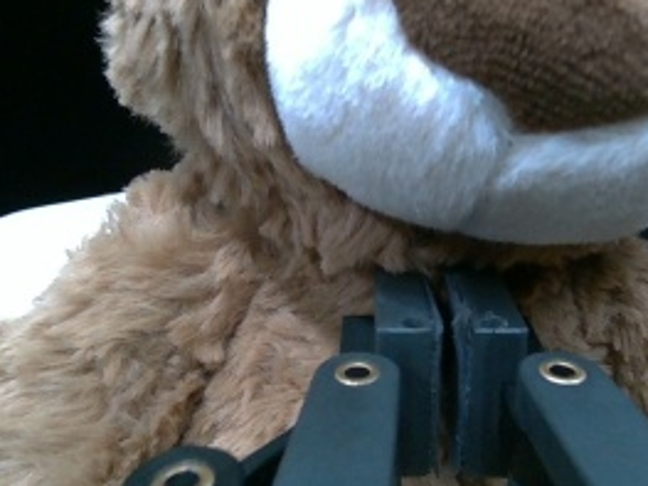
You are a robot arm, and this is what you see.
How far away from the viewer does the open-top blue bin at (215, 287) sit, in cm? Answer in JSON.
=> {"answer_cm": null}
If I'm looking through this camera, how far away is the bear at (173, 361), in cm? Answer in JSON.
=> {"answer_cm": 9.7}
